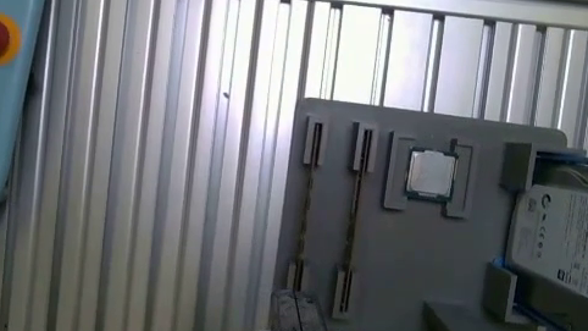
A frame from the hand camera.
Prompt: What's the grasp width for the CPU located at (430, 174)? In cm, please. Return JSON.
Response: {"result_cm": 3.3}

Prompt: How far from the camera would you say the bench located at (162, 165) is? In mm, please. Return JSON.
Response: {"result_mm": 380}

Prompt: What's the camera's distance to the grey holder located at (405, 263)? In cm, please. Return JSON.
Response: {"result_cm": 36.9}

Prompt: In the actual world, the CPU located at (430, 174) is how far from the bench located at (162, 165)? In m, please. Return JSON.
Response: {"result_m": 0.203}

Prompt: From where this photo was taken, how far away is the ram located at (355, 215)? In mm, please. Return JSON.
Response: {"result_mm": 365}

